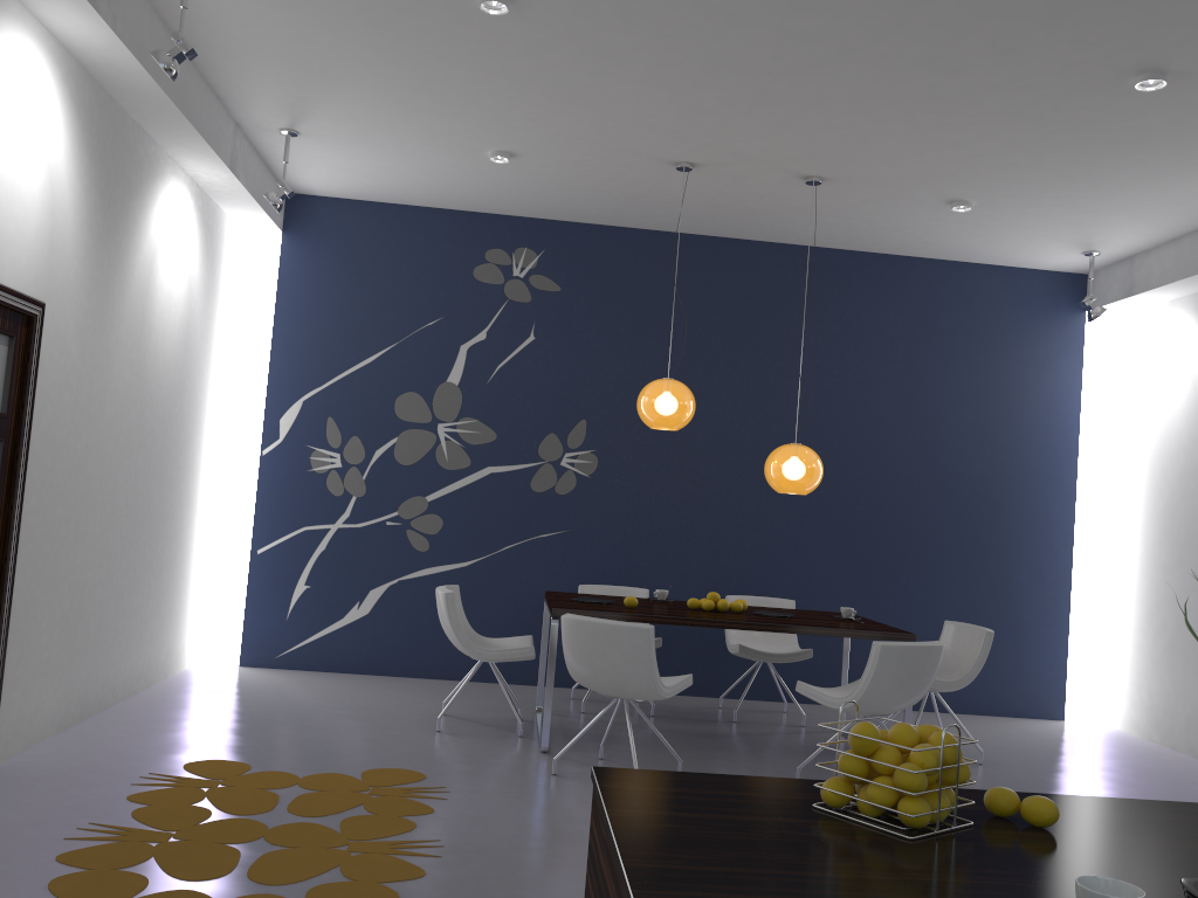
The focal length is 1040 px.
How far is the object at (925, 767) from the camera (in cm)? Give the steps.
Edge pixels: (929, 754), (928, 788)
Physical size ≈ 5.6 cm
Size in pixels = √((929 - 928)² + (788 - 754)²) = 34 px
Depth = focal length × physical size / size in pixels = 1040 × 5.6 / 34 = 171.3 cm
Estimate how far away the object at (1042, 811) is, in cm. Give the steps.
Edge pixels: (1019, 811), (1059, 811)
Physical size ≈ 6.7 cm
Size in pixels = 1059 - 1019 = 40 px
Depth = focal length × physical size / size in pixels = 1040 × 6.7 / 40 = 174.2 cm
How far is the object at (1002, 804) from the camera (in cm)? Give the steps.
Edge pixels: (983, 802), (1021, 802)
Physical size ≈ 6.5 cm
Size in pixels = 1021 - 983 = 38 px
Depth = focal length × physical size / size in pixels = 1040 × 6.5 / 38 = 177.9 cm
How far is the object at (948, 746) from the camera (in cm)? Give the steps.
Edge pixels: (933, 731), (956, 763)
Physical size ≈ 6.6 cm
Size in pixels = √((956 - 933)² + (763 - 731)²) = 39 px
Depth = focal length × physical size / size in pixels = 1040 × 6.6 / 39 = 176.0 cm
